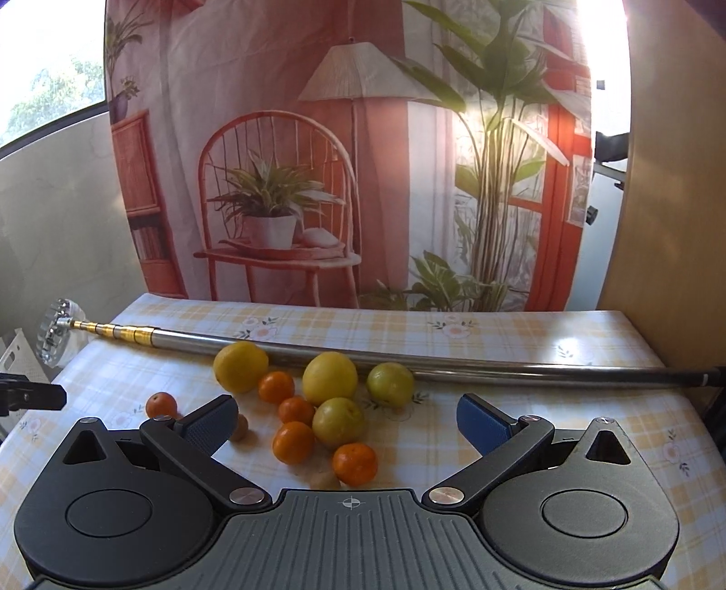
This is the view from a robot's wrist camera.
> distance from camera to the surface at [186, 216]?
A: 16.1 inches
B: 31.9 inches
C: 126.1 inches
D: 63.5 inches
B: 31.9 inches
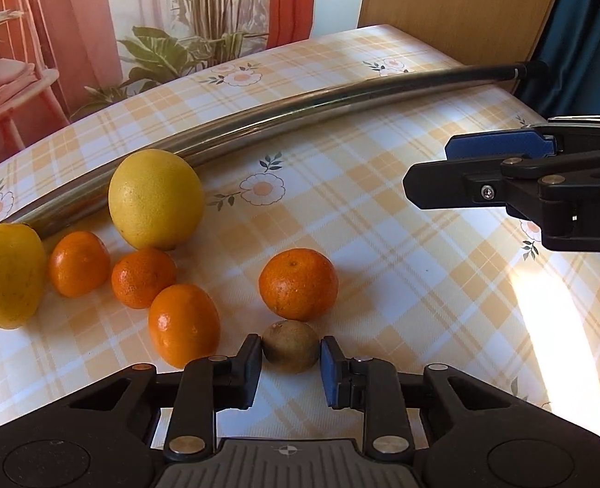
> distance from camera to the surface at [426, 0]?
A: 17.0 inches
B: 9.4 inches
A: 17.0 inches
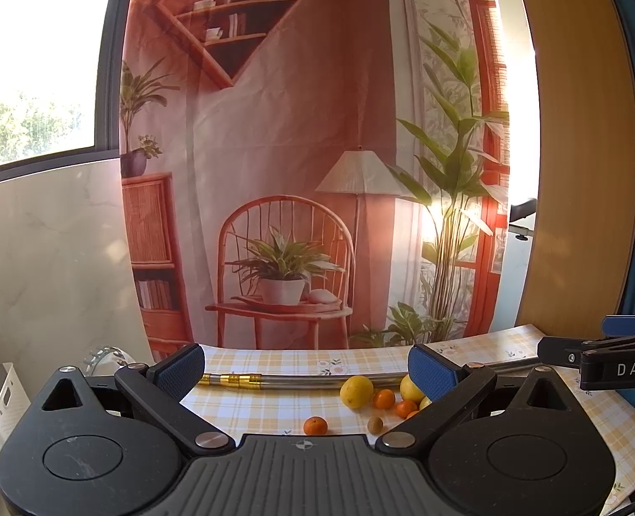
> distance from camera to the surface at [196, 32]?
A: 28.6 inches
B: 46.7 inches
A: 28.6 inches
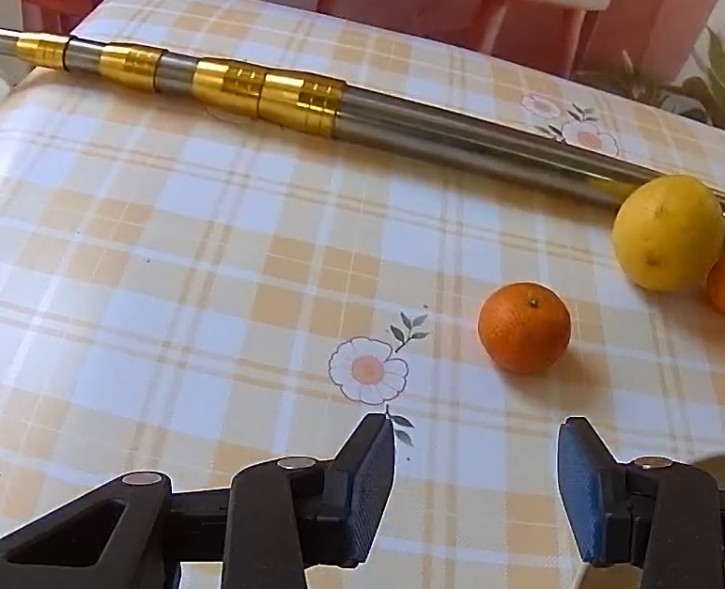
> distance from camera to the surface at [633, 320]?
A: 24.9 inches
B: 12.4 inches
B: 12.4 inches
